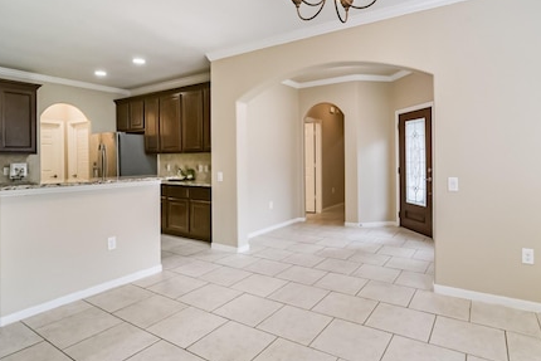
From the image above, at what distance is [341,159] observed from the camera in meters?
8.41

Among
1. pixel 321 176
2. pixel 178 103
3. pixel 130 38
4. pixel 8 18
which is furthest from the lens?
pixel 321 176

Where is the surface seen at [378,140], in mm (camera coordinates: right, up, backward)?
(2004, 766, -5790)

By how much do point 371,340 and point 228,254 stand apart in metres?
2.46

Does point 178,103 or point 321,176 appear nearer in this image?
point 178,103

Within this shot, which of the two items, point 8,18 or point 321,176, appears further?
point 321,176

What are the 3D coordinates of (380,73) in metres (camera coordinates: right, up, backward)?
(2.01, 1.96, -5.58)

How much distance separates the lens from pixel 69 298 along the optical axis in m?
3.16

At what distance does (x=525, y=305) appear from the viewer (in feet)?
8.91

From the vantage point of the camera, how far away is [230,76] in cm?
436

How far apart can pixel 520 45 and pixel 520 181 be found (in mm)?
1155

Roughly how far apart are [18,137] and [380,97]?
6.08 metres

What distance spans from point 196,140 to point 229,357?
3.67 m

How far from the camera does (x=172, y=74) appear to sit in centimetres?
566

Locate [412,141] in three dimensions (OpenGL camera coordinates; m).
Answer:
(2.51, 0.71, -5.50)

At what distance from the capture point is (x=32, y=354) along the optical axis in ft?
7.74

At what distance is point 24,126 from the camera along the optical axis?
5.17 metres

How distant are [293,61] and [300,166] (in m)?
2.94

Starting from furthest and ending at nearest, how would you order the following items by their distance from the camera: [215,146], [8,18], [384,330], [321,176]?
[321,176] > [215,146] > [8,18] > [384,330]

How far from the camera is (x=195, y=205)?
16.7 ft

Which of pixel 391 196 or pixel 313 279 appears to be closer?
pixel 313 279

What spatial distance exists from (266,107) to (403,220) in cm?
319

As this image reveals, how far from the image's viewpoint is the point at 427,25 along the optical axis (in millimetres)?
2894
